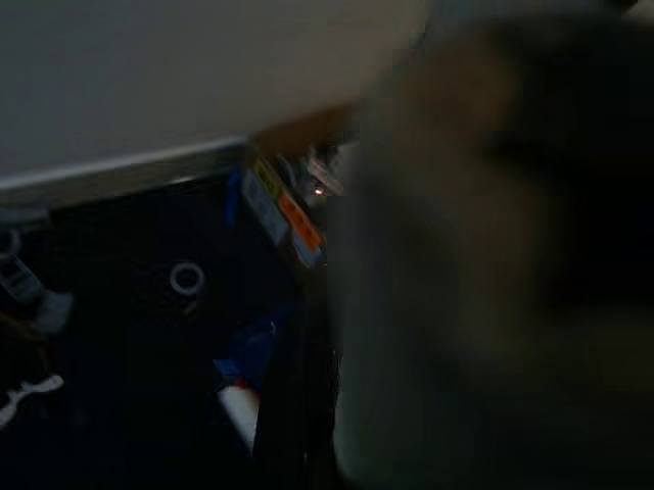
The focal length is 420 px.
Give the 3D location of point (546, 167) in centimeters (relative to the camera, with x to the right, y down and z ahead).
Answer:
(3.7, -1.3, 7.3)

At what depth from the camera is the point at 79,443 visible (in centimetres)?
57.4

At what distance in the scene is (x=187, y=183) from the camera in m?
0.795

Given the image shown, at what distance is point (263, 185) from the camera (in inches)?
28.66

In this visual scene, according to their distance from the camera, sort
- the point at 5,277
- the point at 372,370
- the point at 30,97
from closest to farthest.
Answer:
1. the point at 372,370
2. the point at 30,97
3. the point at 5,277

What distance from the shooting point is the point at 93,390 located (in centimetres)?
60.6

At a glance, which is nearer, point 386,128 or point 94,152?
point 386,128

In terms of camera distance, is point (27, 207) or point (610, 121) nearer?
point (610, 121)

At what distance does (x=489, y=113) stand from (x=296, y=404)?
0.206ft

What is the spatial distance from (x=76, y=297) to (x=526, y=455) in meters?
0.730

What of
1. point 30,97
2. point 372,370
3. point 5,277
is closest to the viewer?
point 372,370

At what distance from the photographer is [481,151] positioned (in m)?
0.075

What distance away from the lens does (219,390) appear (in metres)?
0.666

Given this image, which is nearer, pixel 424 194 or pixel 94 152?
pixel 424 194

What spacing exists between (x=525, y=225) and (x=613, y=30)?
4.9 cm

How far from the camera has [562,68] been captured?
0.082 m

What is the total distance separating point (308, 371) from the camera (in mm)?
74

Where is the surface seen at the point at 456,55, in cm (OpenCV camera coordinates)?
(2.5, -3.8, 8.4)

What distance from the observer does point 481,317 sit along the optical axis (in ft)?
0.211

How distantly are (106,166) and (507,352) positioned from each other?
734 millimetres

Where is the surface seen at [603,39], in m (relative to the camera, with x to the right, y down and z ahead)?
(0.054, -0.041, 0.083)
